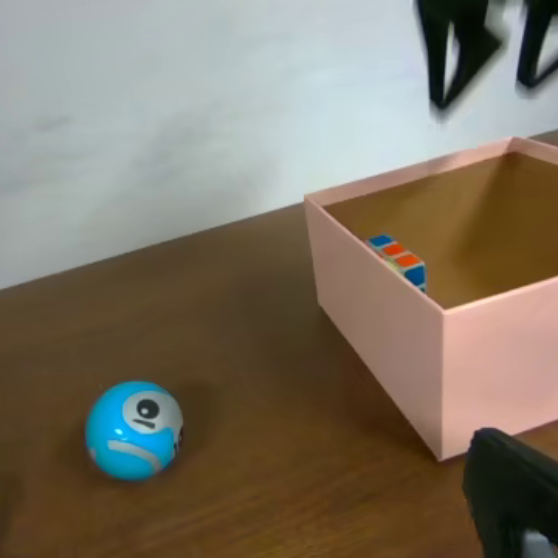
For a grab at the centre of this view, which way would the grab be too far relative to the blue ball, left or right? right
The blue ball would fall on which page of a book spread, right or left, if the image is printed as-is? left
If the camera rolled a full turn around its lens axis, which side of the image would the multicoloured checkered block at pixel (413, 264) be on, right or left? right
